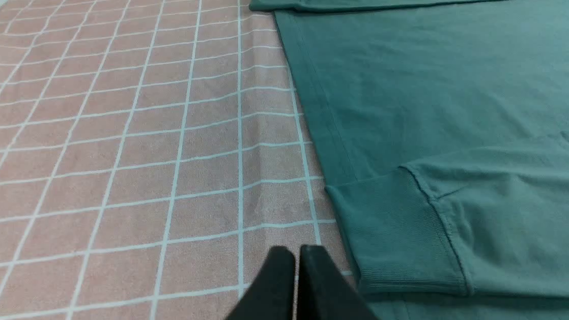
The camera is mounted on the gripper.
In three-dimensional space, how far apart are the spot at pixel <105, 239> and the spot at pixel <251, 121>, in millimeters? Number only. 142
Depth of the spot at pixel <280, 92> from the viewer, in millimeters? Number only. 395
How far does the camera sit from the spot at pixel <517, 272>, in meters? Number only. 0.242
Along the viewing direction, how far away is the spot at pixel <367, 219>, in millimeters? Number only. 278
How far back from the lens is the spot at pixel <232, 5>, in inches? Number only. 21.6
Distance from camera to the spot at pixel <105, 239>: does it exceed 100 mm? Yes
